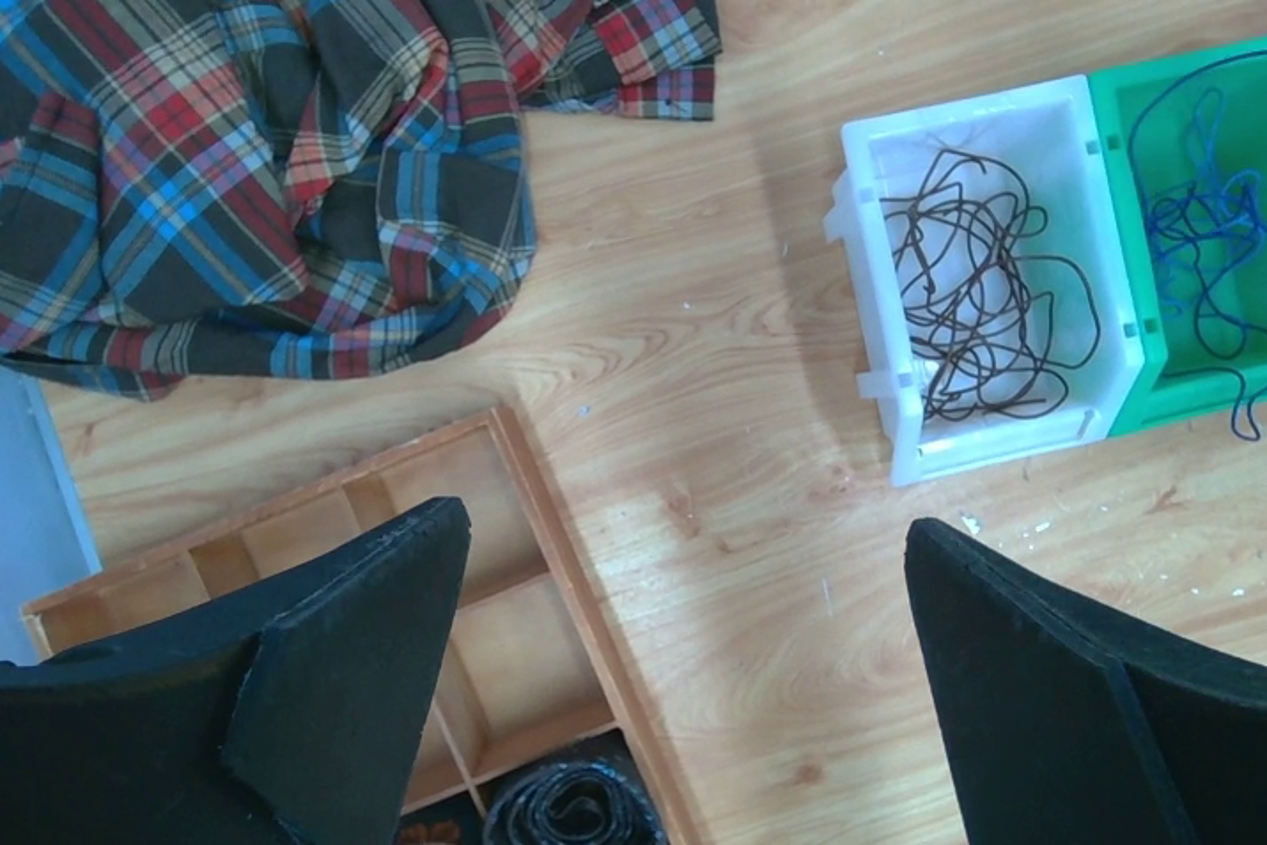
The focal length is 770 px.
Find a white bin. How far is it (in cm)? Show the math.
Pixel: (1025, 126)
Opposite edges: (945, 102), (1019, 456)
Apparent size = sqrt((1019 - 945)^2 + (456 - 102)^2) = 362 px
True size: about 18.4 cm
Distance from the camera = focal length * true size / apparent size = 770 * 18.4 / 362 = 39.1 cm
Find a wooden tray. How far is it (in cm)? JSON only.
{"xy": [534, 686], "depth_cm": 43.4}
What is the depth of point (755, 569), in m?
0.441
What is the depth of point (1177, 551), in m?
0.447
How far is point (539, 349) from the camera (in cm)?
43.4
